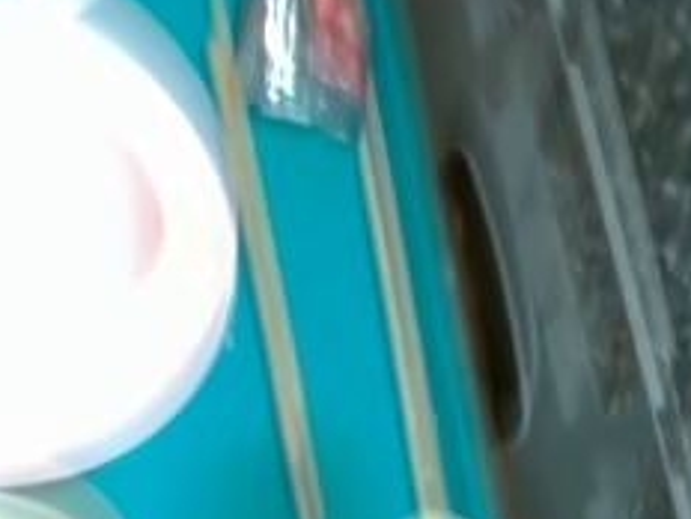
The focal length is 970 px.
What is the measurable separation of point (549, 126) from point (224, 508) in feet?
0.74

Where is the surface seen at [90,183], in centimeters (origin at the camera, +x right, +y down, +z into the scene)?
(-9.7, -2.9, 39.0)

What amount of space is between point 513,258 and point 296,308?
111 millimetres

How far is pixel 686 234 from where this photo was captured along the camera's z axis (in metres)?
0.56

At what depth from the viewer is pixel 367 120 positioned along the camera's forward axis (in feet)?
1.58

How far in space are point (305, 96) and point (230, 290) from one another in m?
0.11

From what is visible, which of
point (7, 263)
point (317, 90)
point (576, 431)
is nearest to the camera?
point (7, 263)

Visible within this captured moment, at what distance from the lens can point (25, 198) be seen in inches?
14.90

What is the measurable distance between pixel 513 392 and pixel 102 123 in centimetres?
22.2

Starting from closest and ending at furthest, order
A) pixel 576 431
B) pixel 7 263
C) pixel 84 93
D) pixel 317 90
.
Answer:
pixel 7 263, pixel 84 93, pixel 576 431, pixel 317 90

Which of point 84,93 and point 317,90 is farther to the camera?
point 317,90

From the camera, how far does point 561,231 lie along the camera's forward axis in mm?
444

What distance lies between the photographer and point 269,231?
0.44 meters

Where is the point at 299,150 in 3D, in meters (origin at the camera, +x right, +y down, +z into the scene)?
(-0.020, -0.050, 0.461)

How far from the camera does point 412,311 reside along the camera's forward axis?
462mm

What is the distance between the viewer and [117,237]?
15.27 inches

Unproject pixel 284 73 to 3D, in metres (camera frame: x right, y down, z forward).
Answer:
(-0.026, -0.083, 0.450)

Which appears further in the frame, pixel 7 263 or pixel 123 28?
pixel 123 28

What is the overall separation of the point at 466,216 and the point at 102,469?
22.5 centimetres

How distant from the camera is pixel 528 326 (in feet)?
1.49

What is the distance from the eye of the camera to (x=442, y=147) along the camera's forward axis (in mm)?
506

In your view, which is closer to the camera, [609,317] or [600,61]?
[609,317]

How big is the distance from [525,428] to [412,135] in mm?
155
